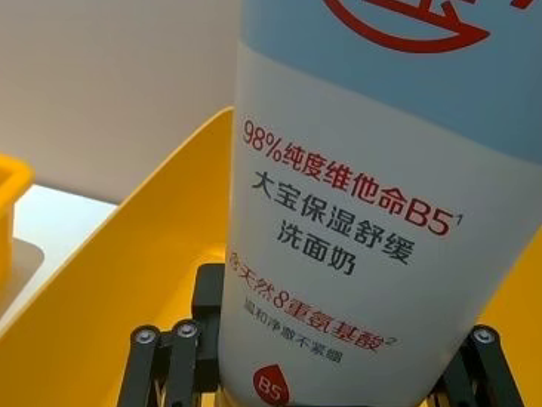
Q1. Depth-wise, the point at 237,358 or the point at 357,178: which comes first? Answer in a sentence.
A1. Between the point at 237,358 and the point at 357,178, the one that comes first in depth is the point at 357,178.

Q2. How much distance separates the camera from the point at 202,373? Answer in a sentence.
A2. From the lens, the point at 202,373 is about 5.7 inches away.

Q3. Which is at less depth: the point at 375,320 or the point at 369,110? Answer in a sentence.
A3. Comparing the point at 375,320 with the point at 369,110, the nearer to the camera is the point at 369,110.

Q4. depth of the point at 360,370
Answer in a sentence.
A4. In this image, the depth of the point at 360,370 is roughly 4.6 inches.

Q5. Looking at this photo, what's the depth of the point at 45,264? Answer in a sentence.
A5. The point at 45,264 sits 14.8 inches from the camera.

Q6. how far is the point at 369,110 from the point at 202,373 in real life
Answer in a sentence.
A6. Measured point to point, the point at 202,373 and the point at 369,110 are 3.3 inches apart.

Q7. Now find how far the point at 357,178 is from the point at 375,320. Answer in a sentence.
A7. The Euclidean distance from the point at 375,320 to the point at 357,178 measures 1.2 inches.

